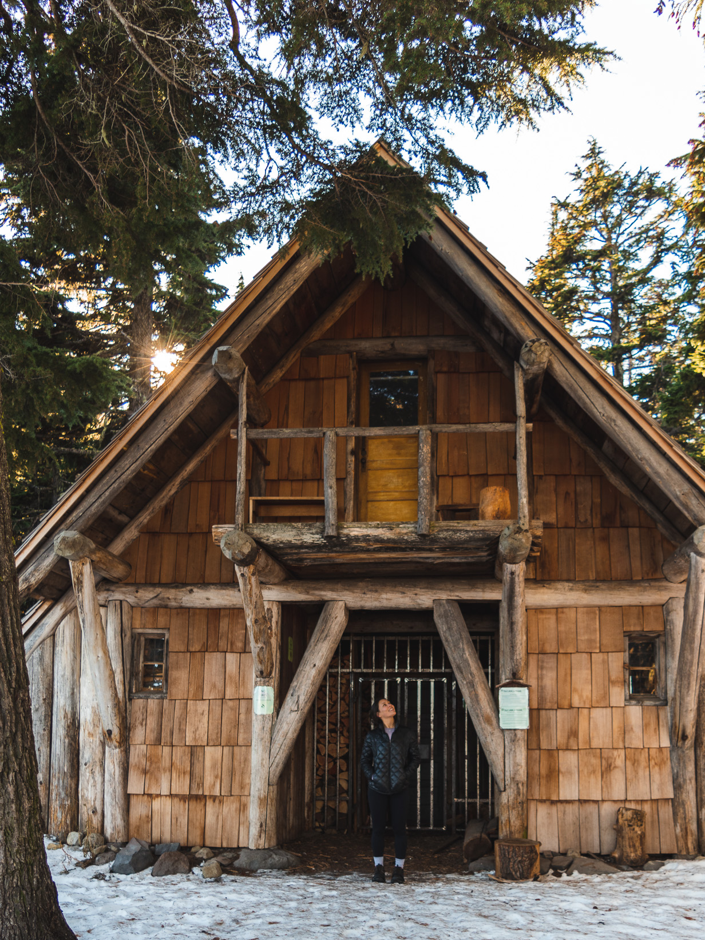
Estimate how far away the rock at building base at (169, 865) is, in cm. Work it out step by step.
Endpoints: (151, 871), (191, 866)
Physical size: about 38.5 cm
Apparent size = sqrt((191 - 151)^2 + (871 - 866)^2) = 40 px
Focal length: about 760 px
Depth = focal length * physical size / apparent size = 760 * 38.5 / 40 = 731.5 cm
